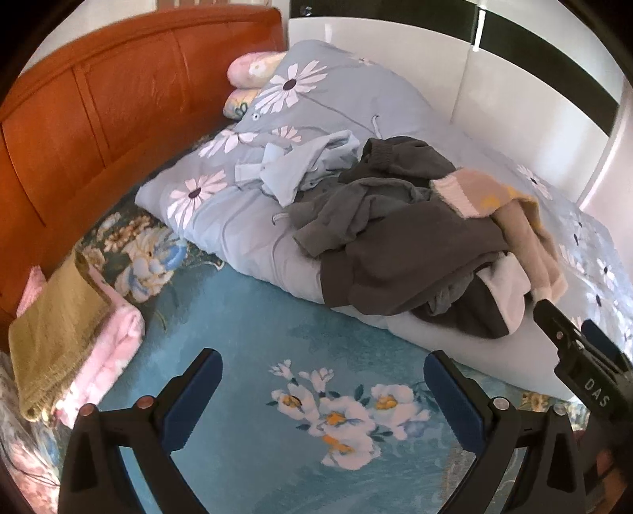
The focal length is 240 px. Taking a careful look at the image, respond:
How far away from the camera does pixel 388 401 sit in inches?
11.38

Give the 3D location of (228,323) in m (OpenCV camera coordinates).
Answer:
(-0.143, 0.105, 0.365)

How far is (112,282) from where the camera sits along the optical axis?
40.0cm

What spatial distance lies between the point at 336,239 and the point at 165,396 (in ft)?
1.01

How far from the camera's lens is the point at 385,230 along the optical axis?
33.4 cm

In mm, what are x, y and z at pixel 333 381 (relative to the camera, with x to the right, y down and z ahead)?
(24, 176, 311)

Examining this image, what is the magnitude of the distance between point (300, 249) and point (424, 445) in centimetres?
36.1

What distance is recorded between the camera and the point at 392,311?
0.30 m

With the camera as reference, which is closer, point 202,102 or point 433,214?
point 433,214

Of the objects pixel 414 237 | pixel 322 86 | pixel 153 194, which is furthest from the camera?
pixel 322 86

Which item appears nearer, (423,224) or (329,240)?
(423,224)

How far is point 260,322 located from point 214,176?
13.54 inches

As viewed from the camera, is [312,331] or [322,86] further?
[322,86]

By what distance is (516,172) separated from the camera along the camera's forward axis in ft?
2.44

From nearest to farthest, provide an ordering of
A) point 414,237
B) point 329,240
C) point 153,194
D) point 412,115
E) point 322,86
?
point 414,237
point 329,240
point 153,194
point 322,86
point 412,115

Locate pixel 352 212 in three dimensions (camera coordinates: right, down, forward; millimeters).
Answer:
(51, -64, 340)

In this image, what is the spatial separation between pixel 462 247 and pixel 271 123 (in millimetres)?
614

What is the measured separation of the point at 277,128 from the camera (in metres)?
0.61

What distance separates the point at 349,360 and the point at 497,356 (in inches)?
9.61

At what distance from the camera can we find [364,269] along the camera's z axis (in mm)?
320

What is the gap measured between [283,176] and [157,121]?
0.60 metres

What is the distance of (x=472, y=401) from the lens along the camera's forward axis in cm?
6.0

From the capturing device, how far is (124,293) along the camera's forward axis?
386 mm
